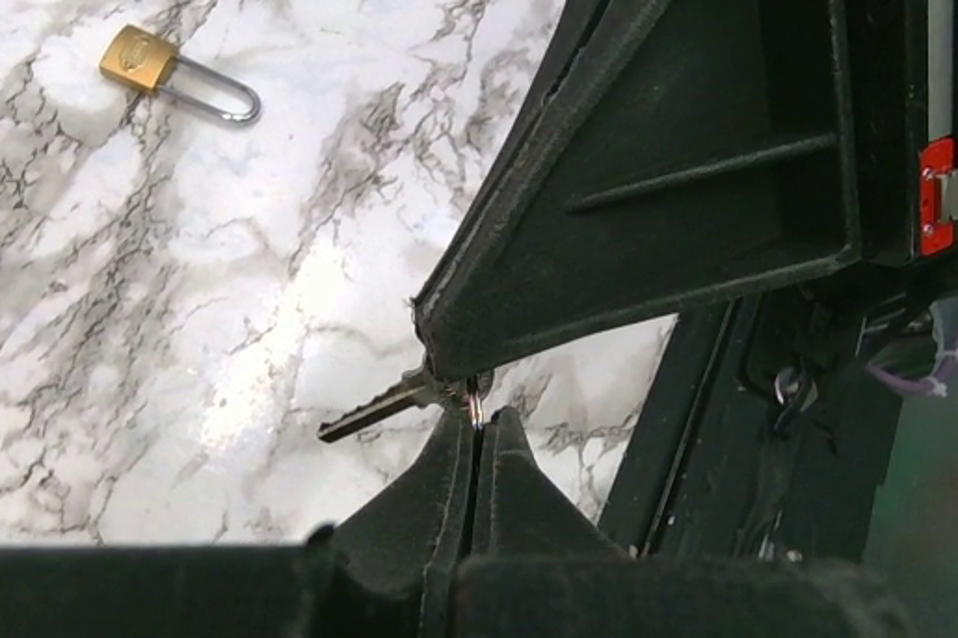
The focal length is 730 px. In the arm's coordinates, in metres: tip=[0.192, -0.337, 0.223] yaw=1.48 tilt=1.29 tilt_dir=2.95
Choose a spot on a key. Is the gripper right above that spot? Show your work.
Key: at (419, 389)
Where the gripper would land: (350, 541)
Offset right in the image ≈ -0.016 m (measured parallel to the ground, though from here the point appears right of the landing spot)
Offset up in the image ≈ 0.004 m
Image right, in the arm's axes = (cos(yaw), sin(yaw)) = (cos(1.48), sin(1.48)) = (0.091, 0.996)
Image up, in the arm's axes = (-sin(yaw), cos(yaw)) = (-0.996, 0.091)
Move = offset right × image right + offset up × image up = -0.016 × (0.091, 0.996) + 0.004 × (-0.996, 0.091) = (-0.005, -0.016) m
Goal = tip + move = (0.192, -0.337) + (-0.005, -0.016) = (0.187, -0.353) m
Length of the move = √((-0.005)² + (-0.016)²) = 0.017 m
Lined up (within 0.02 m)? 0.017 < 0.02, so yes
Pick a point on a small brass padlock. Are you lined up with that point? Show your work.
Small brass padlock: at (142, 58)
Where the gripper would land: (350, 541)
Offset right in the image ≈ -0.126 m
Offset up in the image ≈ 0.222 m
Image right, in the arm's axes = (cos(yaw), sin(yaw)) = (cos(1.48), sin(1.48)) = (0.091, 0.996)
Image up, in the arm's axes = (-sin(yaw), cos(yaw)) = (-0.996, 0.091)
Move = offset right × image right + offset up × image up = -0.126 × (0.091, 0.996) + 0.222 × (-0.996, 0.091) = (-0.233, -0.105) m
Goal = tip + move = (0.192, -0.337) + (-0.233, -0.105) = (-0.041, -0.442) m
Length of the move = √((-0.233)² + (-0.105)²) = 0.256 m
Lined up (within 0.02 m)? 0.256 ≥ 0.02, so no
